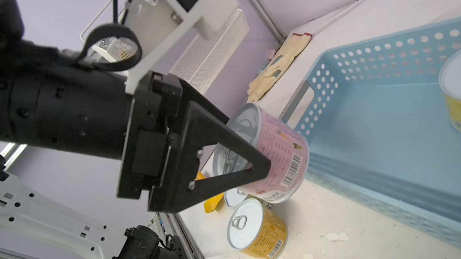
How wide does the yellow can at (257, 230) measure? approximately 9.4 cm
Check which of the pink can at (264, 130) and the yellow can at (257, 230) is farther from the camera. the yellow can
